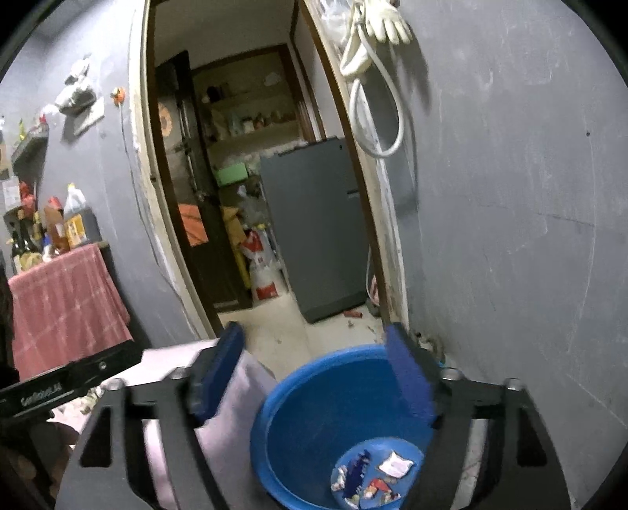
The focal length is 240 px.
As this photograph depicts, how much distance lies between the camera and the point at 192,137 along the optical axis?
130.5 centimetres

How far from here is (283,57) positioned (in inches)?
60.17

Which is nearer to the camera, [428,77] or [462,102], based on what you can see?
[462,102]

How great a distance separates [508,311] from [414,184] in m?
0.49

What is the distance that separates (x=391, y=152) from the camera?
0.61 meters

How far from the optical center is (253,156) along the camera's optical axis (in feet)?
5.95

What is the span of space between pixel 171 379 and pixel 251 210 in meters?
1.69

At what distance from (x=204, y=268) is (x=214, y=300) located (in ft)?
0.79

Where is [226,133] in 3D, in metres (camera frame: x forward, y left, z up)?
(1.717, 0.705, 1.064)

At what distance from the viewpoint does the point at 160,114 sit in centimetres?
120.6

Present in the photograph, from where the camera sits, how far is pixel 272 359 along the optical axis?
105.8 cm

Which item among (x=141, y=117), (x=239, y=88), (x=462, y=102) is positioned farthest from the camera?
(x=239, y=88)

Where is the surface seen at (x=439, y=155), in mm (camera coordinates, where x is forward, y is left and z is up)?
(538, -344, 285)

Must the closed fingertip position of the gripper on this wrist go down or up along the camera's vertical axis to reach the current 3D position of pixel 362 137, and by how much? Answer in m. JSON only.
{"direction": "up", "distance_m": 0.367}

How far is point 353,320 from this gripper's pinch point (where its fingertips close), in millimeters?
1107

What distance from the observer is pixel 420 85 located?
474mm

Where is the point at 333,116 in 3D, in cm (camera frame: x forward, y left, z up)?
(132.7, -14.1, 91.7)

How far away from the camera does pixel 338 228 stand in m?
1.13

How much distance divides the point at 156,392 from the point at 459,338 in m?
0.84

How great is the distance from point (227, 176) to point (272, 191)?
0.85 m

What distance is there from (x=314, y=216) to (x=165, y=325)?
2.562 feet

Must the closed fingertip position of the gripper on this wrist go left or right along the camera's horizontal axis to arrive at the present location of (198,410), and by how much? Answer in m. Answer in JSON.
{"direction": "left", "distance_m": 0.039}

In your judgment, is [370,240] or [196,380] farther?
[370,240]

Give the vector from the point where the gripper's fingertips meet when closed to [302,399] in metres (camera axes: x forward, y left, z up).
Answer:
(0.209, 0.016, -0.182)

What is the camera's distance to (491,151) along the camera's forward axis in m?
0.36

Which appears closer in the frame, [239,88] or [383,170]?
[383,170]

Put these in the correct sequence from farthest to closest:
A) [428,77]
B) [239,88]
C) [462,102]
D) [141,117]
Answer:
[239,88] → [141,117] → [428,77] → [462,102]
